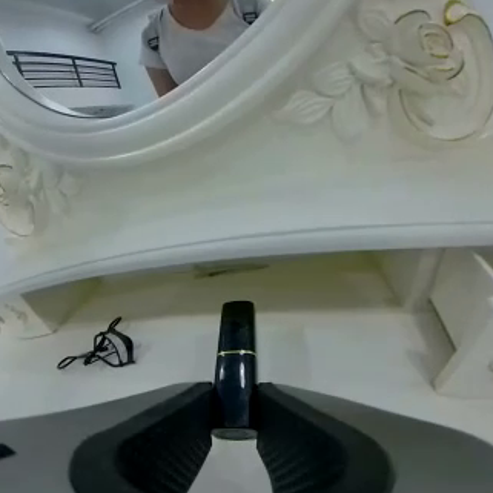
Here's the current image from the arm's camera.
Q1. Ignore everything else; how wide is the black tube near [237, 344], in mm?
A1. I'd put it at 21 mm.

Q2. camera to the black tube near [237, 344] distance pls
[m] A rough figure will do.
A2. 0.12 m.

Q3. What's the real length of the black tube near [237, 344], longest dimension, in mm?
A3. It measures roughly 69 mm.

